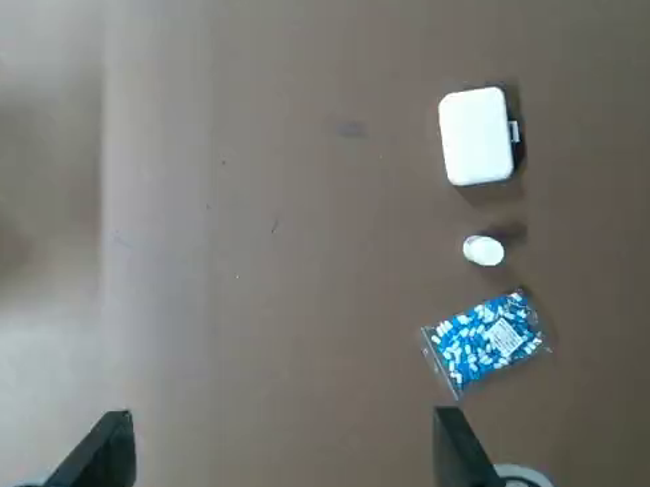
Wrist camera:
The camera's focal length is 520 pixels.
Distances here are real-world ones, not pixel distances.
Operator: Say how far pixel (x=573, y=254) is from pixel (x=642, y=24).
Robot: Estimated: 29.3 cm.
Operator: distance from camera to pixel (x=472, y=415)?
Robot: I'd say 65.5 cm.
Operator: How far back from the lens is pixel (x=76, y=103)?
Robot: That's 61.3 cm.
Operator: What distance separates pixel (x=573, y=254) from the camera?
Robot: It's about 64.4 cm away.
Operator: Checking: how far is pixel (x=624, y=363) from my camera right now?
Robot: That's 65.7 cm.
Operator: what depth is pixel (x=642, y=24) at
Robot: 62.6 cm from the camera.
Operator: If you measured straight from pixel (x=291, y=427) to pixel (x=76, y=103) with a ruler, what would you get?
Robot: 47.9 cm
